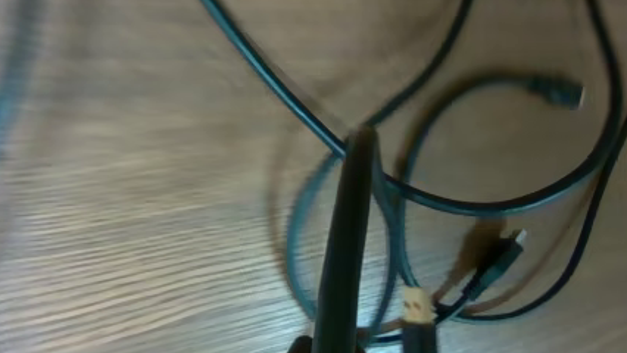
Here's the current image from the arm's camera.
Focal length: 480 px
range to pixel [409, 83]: 23.9 cm
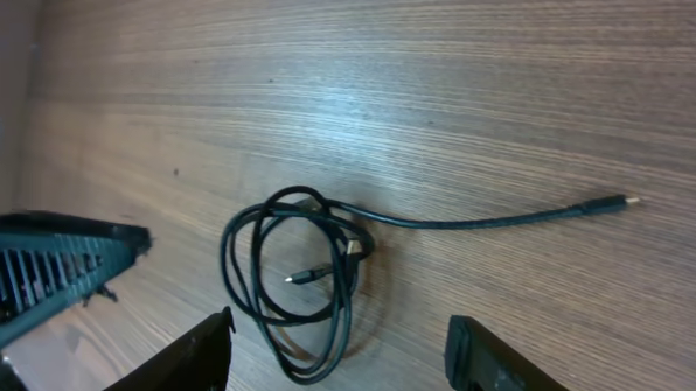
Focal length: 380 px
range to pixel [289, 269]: 34.9 cm
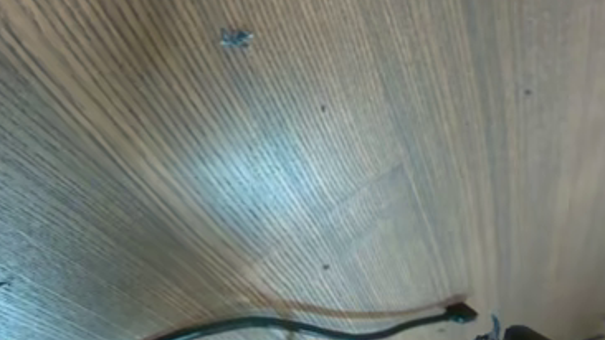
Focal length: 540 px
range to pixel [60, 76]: 14.6 cm
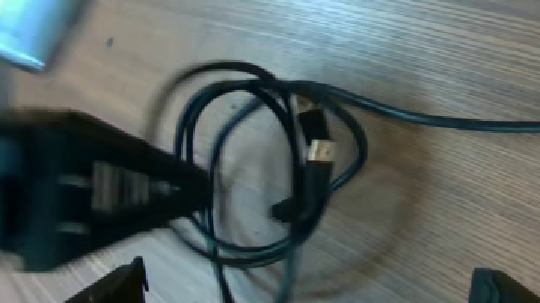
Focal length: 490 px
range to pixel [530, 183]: 23.8 cm
